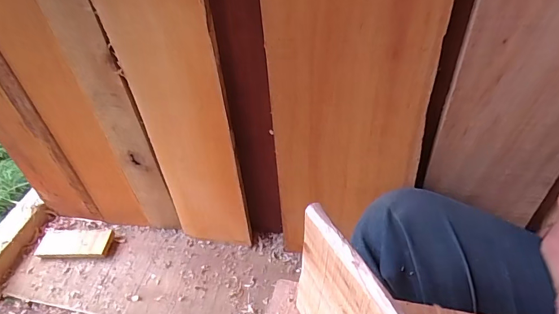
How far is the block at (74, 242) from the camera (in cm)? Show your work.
Endpoints: (39, 243), (112, 242)
True size ≈ 12.2 cm
Apparent size = sqrt((112 - 39)^2 + (243 - 242)^2) = 73 px
Focal length ≈ 380 px
Depth = focal length * true size / apparent size = 380 * 12.2 / 73 = 63.5 cm
